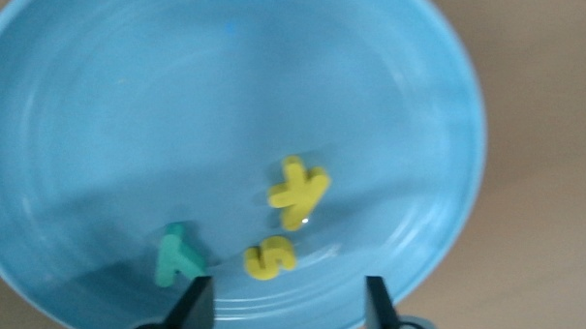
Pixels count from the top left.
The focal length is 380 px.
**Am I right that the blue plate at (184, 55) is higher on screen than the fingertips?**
yes

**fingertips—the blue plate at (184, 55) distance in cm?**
approximately 10.8 centimetres

